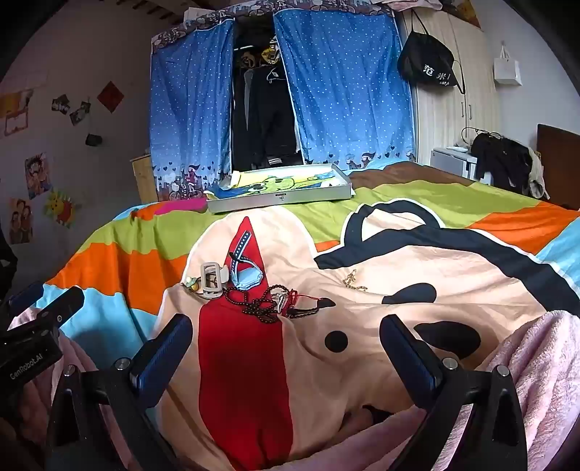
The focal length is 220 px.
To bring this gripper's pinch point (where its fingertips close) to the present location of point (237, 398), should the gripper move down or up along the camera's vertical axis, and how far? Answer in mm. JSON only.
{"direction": "down", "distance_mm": 123}

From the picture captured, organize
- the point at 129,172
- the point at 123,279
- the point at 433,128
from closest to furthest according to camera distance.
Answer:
the point at 123,279 → the point at 433,128 → the point at 129,172

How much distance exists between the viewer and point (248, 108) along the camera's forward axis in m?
1.057

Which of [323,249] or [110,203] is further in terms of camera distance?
[110,203]

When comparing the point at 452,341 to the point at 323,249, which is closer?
the point at 452,341

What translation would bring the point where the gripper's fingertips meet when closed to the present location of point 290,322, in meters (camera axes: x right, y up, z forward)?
(0.004, -0.060, 0.163)

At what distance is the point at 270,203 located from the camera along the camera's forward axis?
0.508 metres

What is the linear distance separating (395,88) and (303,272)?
44.89 inches

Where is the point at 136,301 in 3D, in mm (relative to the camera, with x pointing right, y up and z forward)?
(-261, -86, 319)

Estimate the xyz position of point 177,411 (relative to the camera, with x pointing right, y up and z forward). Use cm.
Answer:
(-11.8, -17.3, 17.4)

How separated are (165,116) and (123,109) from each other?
4.888 ft

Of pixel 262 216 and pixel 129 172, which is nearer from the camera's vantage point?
pixel 262 216

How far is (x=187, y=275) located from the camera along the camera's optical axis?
0.422 meters

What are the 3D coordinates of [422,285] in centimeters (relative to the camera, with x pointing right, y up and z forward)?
(23.4, -5.8, 32.8)

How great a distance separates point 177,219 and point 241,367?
48.9cm

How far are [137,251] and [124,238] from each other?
12.6 centimetres

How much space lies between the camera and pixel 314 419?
172 millimetres

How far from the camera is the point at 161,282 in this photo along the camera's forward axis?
367mm

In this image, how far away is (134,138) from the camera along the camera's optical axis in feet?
6.515

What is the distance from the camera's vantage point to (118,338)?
0.246 meters

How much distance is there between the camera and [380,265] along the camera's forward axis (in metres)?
0.383

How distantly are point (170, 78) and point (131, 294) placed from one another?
1.409 meters

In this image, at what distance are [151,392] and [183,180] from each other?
4.864 feet

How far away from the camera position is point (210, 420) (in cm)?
17.3

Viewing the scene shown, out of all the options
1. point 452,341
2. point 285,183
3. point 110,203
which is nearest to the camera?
point 452,341

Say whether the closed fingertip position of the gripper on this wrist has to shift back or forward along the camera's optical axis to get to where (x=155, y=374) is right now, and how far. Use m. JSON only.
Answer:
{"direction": "back", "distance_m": 0.064}

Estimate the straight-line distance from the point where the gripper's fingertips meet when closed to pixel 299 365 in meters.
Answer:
0.135
